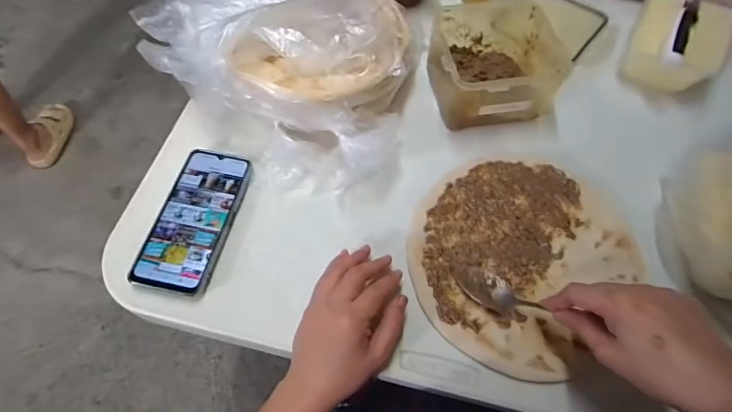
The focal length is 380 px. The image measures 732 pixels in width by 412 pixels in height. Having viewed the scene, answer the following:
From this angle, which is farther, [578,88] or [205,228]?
[578,88]

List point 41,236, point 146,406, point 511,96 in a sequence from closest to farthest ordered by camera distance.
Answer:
point 511,96, point 146,406, point 41,236

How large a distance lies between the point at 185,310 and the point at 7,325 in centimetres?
105.6

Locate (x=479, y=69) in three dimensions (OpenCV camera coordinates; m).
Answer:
(0.156, -0.187, 0.525)

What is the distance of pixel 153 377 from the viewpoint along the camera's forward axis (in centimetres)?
100.7

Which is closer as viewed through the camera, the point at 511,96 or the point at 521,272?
the point at 521,272

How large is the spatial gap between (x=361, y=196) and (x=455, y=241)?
0.119m

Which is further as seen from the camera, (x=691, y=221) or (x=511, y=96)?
(x=511, y=96)

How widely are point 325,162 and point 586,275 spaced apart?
0.310 meters

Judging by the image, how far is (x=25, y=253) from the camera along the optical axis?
1.114 m

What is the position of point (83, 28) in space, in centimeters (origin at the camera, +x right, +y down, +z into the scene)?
(-102.0, -64.0, 138.6)

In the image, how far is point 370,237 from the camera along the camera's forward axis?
0.429 metres

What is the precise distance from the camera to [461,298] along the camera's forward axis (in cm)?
39.0

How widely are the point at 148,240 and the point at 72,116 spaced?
125.2 centimetres

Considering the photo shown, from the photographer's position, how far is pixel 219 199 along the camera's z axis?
0.432 metres

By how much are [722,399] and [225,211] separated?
43.5cm

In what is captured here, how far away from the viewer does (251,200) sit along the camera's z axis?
447 mm

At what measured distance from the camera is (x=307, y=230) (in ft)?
1.431

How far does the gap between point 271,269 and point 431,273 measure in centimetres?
17.2

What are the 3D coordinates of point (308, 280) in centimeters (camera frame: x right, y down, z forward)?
(-6.2, 8.1, 41.2)

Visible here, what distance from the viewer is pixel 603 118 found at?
54.2cm

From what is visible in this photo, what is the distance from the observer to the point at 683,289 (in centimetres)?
40.5

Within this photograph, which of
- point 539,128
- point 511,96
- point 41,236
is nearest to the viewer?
point 511,96
